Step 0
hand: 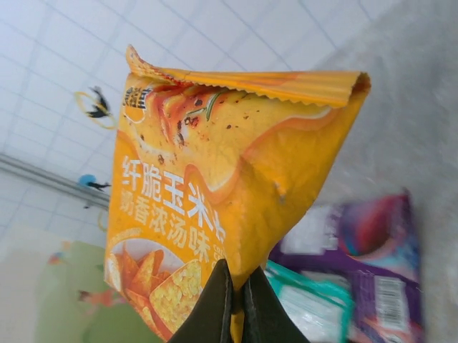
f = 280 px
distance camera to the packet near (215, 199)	4 inches
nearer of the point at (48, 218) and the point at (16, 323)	The point at (16, 323)
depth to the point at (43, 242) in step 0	29 inches
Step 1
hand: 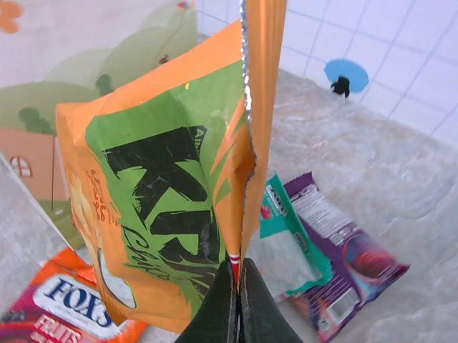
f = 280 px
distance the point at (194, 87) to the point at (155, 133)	1 inch
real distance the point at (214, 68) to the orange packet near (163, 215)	2 inches
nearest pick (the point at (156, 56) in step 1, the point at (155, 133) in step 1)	The point at (155, 133) in step 1
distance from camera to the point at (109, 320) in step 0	12 inches
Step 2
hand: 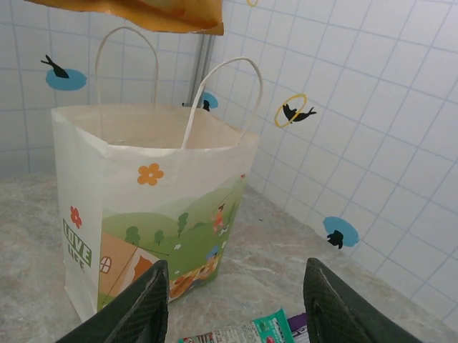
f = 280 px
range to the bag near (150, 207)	11 inches
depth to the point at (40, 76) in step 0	21 inches
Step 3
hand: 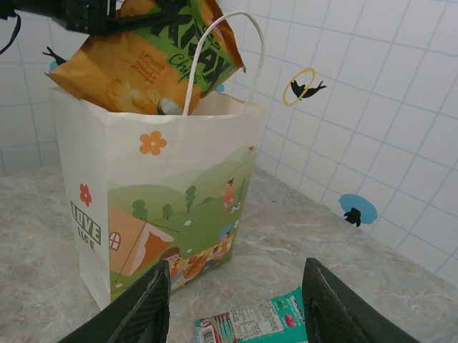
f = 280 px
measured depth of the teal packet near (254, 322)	14 inches
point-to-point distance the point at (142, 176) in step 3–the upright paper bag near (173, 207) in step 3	2 inches
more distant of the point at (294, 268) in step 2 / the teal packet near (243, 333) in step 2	The point at (294, 268) in step 2
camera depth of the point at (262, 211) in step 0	3 inches
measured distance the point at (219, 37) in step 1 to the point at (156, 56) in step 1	8 inches
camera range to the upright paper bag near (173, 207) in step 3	12 inches
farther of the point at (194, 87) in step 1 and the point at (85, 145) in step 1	The point at (85, 145) in step 1
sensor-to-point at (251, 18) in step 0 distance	17 inches
